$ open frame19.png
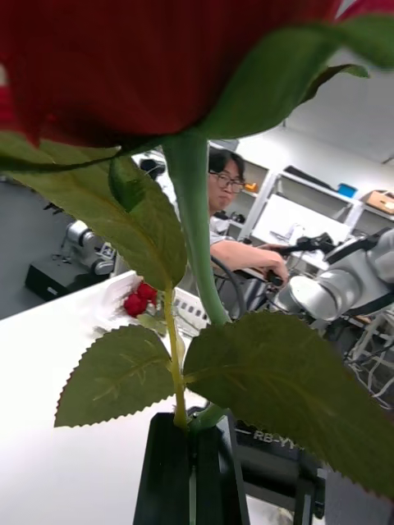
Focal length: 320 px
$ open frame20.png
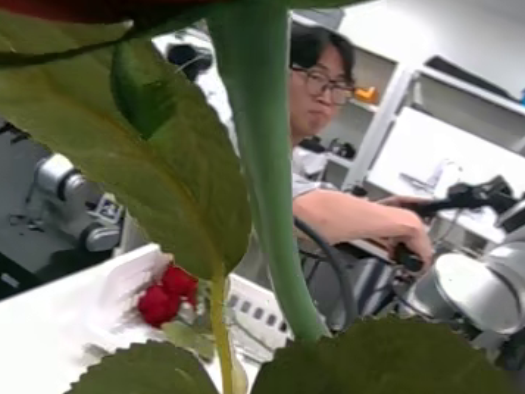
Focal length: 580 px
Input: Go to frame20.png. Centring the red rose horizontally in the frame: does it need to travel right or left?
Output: right
